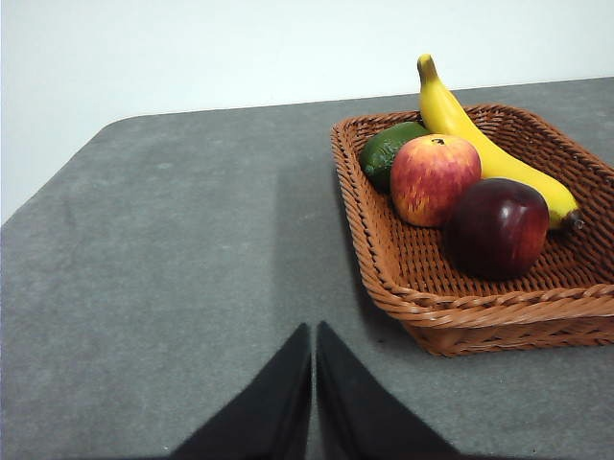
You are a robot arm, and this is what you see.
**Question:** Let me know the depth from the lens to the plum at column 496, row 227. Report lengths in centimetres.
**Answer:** Maybe 26.5 cm.

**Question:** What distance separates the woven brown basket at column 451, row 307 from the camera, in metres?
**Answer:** Approximately 0.209 m.

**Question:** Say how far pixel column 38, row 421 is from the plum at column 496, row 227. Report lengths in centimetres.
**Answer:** approx 28.3 cm

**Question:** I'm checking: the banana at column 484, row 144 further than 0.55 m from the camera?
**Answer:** no

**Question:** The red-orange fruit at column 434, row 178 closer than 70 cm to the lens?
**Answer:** yes

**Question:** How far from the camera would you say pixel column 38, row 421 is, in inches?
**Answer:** Roughly 9.4 in.

